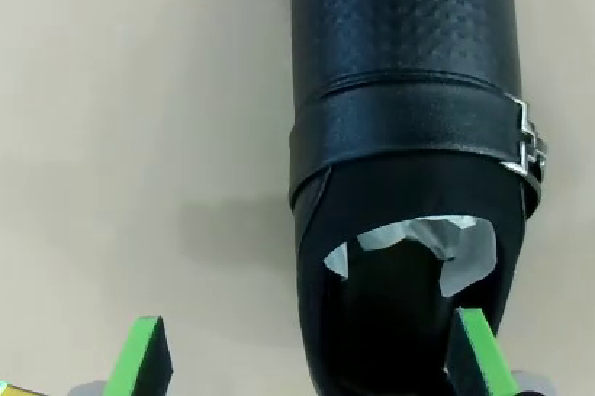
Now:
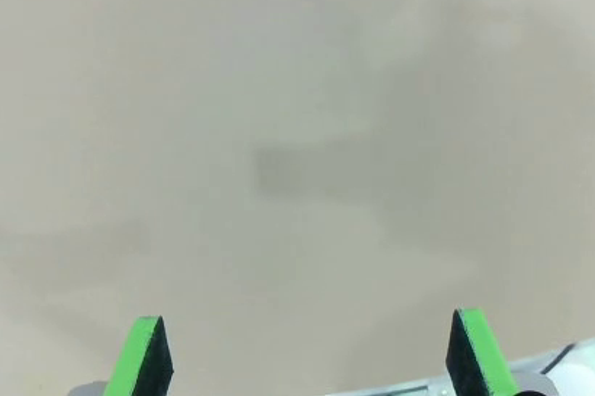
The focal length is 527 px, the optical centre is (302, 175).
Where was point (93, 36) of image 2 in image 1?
out of view
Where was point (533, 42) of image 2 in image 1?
out of view
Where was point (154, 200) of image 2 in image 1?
out of view
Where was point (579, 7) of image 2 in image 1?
out of view
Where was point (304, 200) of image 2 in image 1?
out of view
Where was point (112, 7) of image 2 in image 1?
out of view
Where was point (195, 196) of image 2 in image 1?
out of view
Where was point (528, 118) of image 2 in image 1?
out of view
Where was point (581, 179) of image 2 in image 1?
out of view
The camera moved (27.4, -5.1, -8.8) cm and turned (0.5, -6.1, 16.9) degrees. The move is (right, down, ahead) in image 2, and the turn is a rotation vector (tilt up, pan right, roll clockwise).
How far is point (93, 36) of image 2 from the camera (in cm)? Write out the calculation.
Match in image 1: out of view, so can't triangulate
Depth by eye: about 27.3 cm
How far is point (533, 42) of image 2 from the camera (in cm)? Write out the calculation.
Match in image 1: out of view, so can't triangulate
Depth by eye: about 26.0 cm
